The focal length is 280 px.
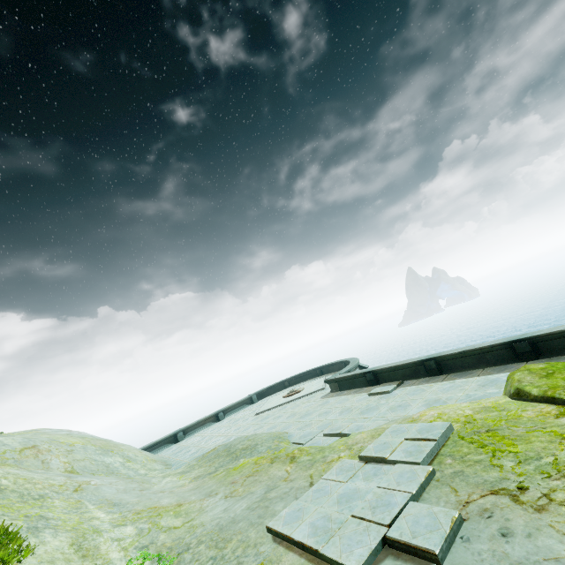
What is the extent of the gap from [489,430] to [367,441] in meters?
2.95

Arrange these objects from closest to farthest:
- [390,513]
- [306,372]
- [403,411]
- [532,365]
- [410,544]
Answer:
[410,544]
[390,513]
[532,365]
[403,411]
[306,372]

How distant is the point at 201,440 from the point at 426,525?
756 inches

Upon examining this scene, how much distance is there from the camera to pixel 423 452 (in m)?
5.71

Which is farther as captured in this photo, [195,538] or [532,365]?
[532,365]

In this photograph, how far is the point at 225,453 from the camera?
40.5 feet

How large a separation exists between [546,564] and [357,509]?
8.39 ft

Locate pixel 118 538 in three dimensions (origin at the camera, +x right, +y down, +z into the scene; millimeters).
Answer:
(-3763, 5894, 6492)

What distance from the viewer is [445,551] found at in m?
3.58

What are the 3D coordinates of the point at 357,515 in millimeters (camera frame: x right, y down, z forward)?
(1248, 3892, 4727)

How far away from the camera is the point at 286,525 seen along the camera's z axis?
205 inches

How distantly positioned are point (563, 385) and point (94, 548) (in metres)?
10.8

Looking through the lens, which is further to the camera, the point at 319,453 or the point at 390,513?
the point at 319,453

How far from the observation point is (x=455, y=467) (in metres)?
5.18

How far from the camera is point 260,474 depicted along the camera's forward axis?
8.41m

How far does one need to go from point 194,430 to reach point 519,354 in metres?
23.2

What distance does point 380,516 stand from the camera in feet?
14.7

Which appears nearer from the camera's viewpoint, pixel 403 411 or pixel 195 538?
pixel 195 538

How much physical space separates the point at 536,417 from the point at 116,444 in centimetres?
1989

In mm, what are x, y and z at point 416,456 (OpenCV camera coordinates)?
(2678, 3491, 5656)

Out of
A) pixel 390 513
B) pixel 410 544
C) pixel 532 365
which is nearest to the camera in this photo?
pixel 410 544

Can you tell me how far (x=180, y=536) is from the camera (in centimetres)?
651

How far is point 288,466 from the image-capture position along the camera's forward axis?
8.19 meters
